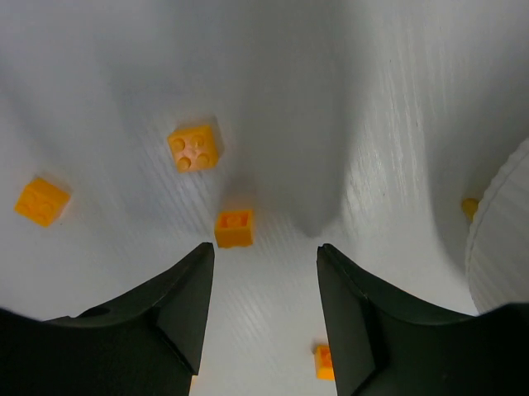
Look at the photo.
(1) Swiping on a touchscreen showing this image from the small block at pixel 192,144 straight over to the small orange lego at pixel 43,201, would the swipe go right or left?
Solution: Left
(2) Would sliding the small orange lego at pixel 43,201 a little leftward in the image bring it nearer to the small block at pixel 192,144?
Solution: No
